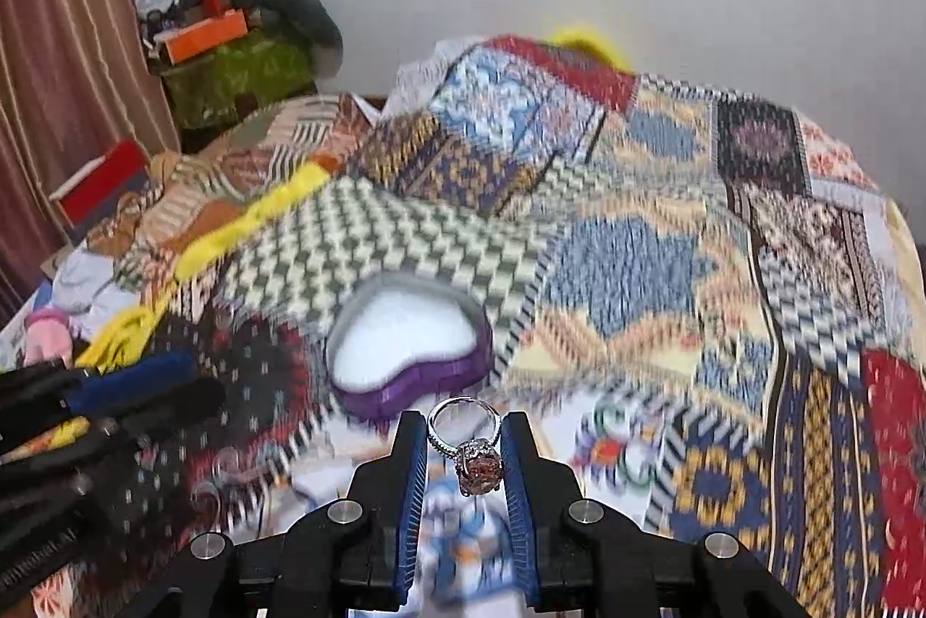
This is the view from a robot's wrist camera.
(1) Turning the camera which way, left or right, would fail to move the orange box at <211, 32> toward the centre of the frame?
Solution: Right
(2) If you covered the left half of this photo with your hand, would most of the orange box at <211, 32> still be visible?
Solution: No
